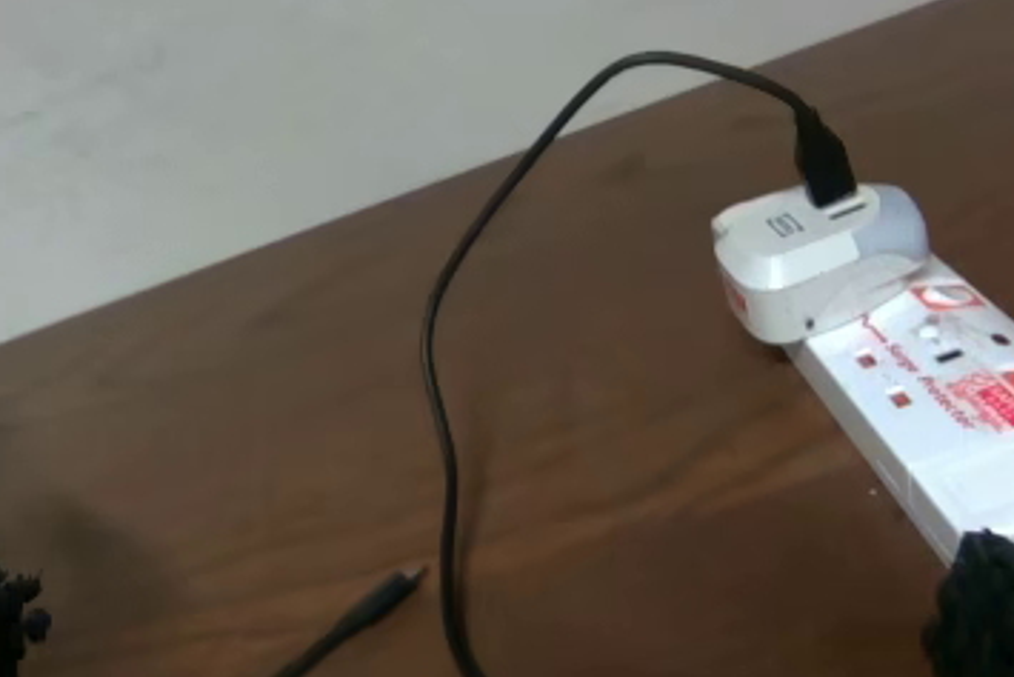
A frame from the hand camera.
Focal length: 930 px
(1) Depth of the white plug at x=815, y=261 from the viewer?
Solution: 33.1 centimetres.
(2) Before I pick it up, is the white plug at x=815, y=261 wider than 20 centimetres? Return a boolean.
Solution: False
